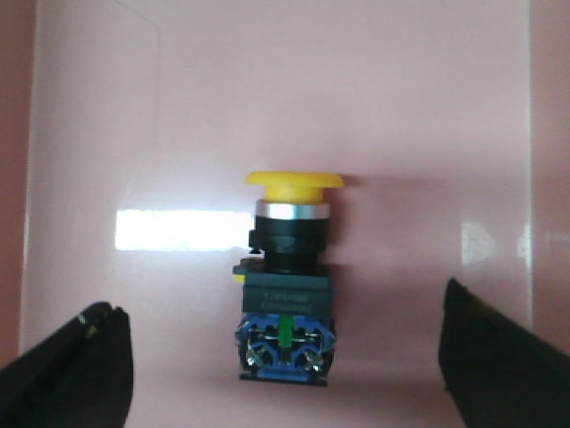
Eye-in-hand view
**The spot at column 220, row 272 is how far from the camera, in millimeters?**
Looks like 212 mm.

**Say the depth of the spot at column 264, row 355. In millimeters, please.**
I'd say 181 mm.

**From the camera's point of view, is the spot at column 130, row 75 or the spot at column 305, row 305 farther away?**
The spot at column 130, row 75 is deeper.

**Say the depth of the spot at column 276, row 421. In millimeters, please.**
209 mm.

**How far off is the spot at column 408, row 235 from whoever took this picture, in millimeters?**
Approximately 208 mm.

